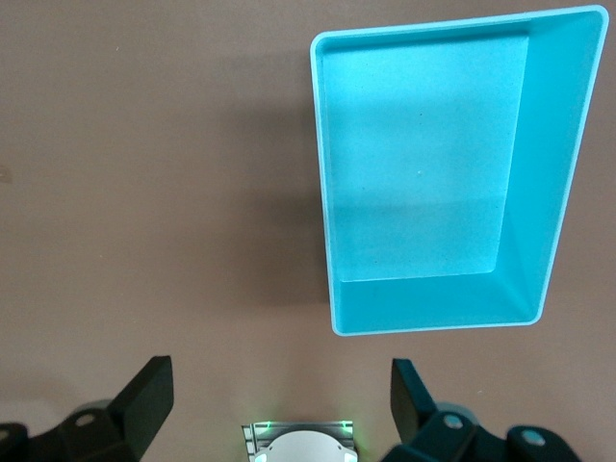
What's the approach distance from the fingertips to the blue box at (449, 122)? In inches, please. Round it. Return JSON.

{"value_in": 11}

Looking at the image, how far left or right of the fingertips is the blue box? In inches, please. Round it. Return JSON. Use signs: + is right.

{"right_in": 7}

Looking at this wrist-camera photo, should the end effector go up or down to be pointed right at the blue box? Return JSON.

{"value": "up"}

